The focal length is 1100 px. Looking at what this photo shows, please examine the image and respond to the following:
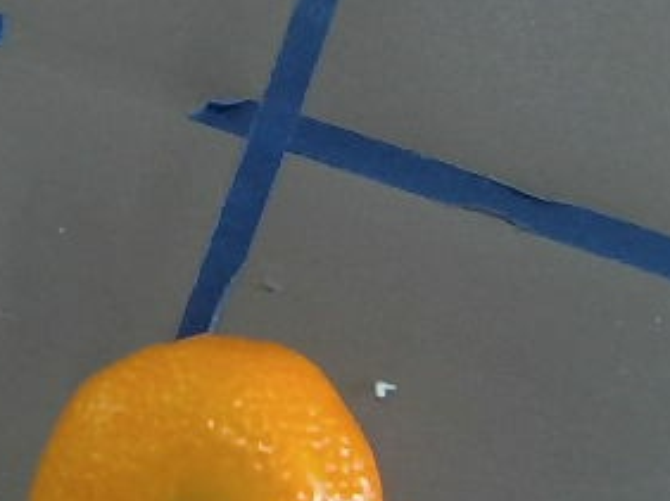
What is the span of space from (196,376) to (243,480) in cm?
2.2

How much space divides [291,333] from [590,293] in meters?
0.072

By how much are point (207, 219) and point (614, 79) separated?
105 mm

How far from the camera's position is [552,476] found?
26.1 cm

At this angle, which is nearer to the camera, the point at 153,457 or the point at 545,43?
the point at 153,457

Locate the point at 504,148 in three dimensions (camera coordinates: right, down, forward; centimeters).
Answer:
(4.1, -2.5, 26.8)

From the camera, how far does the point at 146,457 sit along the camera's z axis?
0.680 ft

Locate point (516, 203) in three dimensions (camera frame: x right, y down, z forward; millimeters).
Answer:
(44, -12, 266)

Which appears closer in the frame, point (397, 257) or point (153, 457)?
point (153, 457)

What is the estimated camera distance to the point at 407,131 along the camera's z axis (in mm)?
268

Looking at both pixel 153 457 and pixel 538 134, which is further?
pixel 538 134

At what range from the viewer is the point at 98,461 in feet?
0.684

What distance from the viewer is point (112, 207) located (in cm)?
26.6

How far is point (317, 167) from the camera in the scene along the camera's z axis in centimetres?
26.7

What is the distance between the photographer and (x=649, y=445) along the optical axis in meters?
0.262

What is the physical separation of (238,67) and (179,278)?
0.177 ft

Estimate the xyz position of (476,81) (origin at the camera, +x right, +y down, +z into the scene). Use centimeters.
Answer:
(3.5, -4.2, 26.9)

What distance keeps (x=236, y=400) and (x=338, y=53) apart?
0.098 meters

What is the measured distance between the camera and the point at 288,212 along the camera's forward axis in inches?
10.47

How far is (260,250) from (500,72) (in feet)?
0.241

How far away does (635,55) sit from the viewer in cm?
27.0
